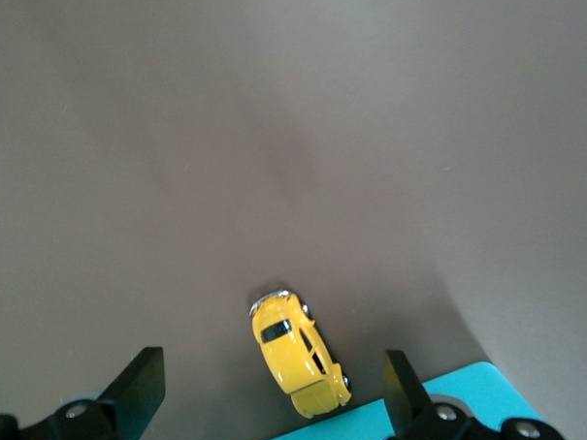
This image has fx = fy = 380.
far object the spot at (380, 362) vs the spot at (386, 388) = spot at (380, 362)
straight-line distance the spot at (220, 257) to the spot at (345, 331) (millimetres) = 121
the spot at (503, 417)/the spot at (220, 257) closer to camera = spot at (503, 417)
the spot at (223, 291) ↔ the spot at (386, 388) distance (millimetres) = 201
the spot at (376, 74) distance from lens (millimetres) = 275
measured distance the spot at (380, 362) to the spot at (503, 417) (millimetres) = 101
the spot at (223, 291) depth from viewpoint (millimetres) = 319
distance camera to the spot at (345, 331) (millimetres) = 309
